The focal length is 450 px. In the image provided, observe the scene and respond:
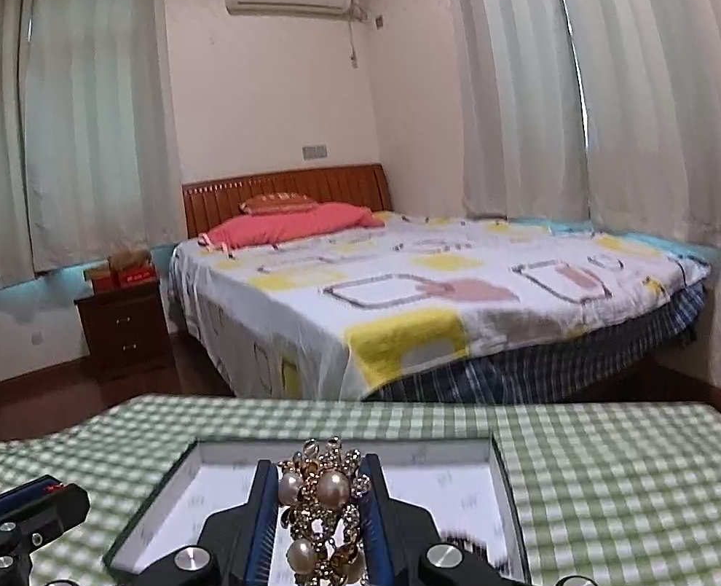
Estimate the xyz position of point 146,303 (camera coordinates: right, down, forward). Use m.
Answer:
(-1.086, 0.029, 2.106)

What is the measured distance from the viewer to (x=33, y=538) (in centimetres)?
11.2

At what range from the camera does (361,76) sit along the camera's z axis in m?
2.978

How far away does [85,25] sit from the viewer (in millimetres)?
1924

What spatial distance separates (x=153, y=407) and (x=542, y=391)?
0.767m

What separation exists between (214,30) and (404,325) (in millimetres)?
2649

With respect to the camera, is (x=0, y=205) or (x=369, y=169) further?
(x=369, y=169)

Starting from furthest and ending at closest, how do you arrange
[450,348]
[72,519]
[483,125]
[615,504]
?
1. [483,125]
2. [450,348]
3. [615,504]
4. [72,519]

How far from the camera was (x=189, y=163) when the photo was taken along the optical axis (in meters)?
2.483

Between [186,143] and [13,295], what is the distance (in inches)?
53.92

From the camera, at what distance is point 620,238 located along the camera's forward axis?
1.518 metres

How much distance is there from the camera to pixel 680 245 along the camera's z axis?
4.364 ft

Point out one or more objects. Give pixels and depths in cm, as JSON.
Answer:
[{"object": "box", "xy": [501, 485], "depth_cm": 36.4}, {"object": "glittery gold brooch", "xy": [325, 522], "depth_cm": 9.7}, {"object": "tabletop", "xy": [641, 529], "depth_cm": 29.8}]

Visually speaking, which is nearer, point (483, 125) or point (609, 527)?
point (609, 527)

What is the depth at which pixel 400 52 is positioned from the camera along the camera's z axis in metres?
2.660

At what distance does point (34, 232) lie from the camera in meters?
1.948

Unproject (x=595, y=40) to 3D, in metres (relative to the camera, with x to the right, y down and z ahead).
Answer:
(0.962, -1.060, 1.422)

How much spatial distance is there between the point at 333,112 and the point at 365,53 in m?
0.567
